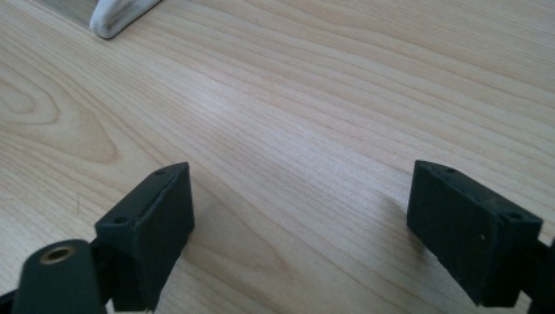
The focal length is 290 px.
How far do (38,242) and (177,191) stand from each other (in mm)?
67

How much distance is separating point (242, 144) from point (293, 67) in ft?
0.165

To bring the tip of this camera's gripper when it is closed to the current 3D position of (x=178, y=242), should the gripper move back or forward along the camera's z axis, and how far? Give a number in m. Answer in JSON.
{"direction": "back", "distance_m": 0.035}

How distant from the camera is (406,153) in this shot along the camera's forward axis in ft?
0.389

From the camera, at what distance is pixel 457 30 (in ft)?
0.511

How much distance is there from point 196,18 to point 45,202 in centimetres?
11.7

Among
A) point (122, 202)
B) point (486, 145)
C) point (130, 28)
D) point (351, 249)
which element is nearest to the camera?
point (122, 202)

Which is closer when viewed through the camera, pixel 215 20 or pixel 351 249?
pixel 351 249

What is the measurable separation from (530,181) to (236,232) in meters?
0.118

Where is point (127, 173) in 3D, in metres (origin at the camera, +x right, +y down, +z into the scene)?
(-0.060, 0.006, 0.113)

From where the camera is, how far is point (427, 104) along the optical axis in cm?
13.1

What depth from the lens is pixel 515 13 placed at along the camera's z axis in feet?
0.535

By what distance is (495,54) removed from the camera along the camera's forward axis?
0.147m

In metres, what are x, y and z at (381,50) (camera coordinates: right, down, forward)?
(0.054, -0.056, 0.148)

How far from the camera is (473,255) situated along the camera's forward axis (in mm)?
64

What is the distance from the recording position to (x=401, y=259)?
0.099 metres

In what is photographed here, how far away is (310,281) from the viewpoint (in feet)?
0.313

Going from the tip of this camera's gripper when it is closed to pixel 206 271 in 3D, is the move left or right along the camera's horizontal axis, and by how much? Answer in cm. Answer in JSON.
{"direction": "left", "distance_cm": 3.3}

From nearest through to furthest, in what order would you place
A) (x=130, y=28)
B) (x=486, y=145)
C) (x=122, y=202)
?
(x=122, y=202)
(x=486, y=145)
(x=130, y=28)

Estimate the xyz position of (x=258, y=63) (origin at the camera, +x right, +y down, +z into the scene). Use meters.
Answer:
(-0.009, -0.047, 0.143)

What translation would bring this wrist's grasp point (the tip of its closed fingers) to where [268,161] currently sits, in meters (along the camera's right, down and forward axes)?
(-0.012, -0.005, 0.004)

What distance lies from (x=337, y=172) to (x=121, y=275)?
0.267ft

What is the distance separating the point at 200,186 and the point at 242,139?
26 millimetres

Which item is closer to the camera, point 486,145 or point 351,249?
point 351,249

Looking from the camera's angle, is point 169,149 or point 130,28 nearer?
point 169,149

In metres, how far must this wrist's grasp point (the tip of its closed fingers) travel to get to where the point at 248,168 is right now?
0.021

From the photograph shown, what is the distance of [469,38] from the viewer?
15.3cm
